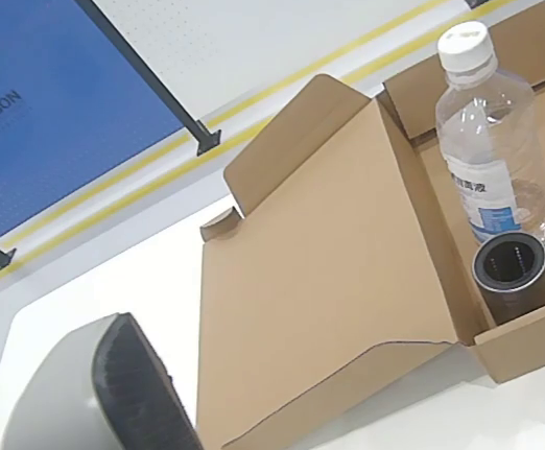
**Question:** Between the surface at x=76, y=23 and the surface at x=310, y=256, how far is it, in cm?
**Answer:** 237.0 cm

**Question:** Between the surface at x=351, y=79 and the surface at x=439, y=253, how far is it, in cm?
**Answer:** 216.2 cm

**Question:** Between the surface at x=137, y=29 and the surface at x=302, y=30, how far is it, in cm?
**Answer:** 71.1 cm

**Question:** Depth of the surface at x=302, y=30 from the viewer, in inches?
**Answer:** 98.3 in

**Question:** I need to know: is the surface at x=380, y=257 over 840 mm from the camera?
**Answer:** No

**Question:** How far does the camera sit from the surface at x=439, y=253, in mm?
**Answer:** 375 mm

